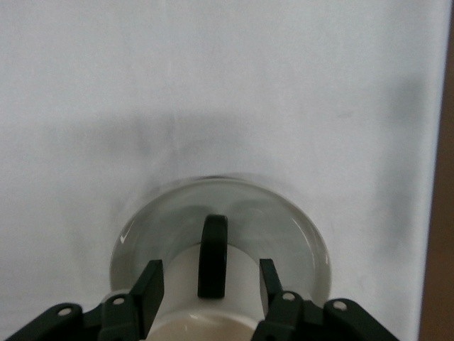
how do i move the hand so it points straight at the dark handle near (x=211, y=254), left/right and up/down
I need it in centimeters. A rough figure will do. Say it as you would aloud.
=> zero centimetres right, one centimetre up
what is distance of the dark handle near (x=211, y=254) to the camera
I need it in centimeters. A rough figure will do. Say it as you would aloud.
=> sixteen centimetres
